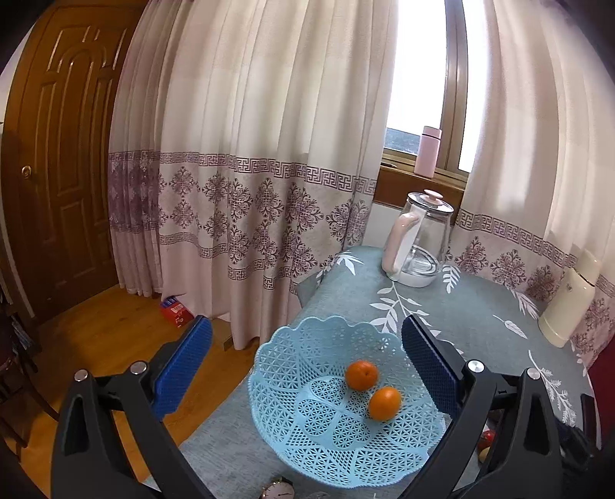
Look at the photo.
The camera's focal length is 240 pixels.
What's farther from the viewpoint: the basket near (307, 429) or the oranges near (369, 383)?
=> the oranges
Pick the farther one: the point at (385, 307) or the point at (356, 92).
=> the point at (356, 92)
Is it the point at (119, 189) or the point at (359, 214) that's closer to the camera?
=> the point at (359, 214)
Is it the point at (226, 185) or the point at (112, 271) that's closer to the camera?
=> the point at (226, 185)
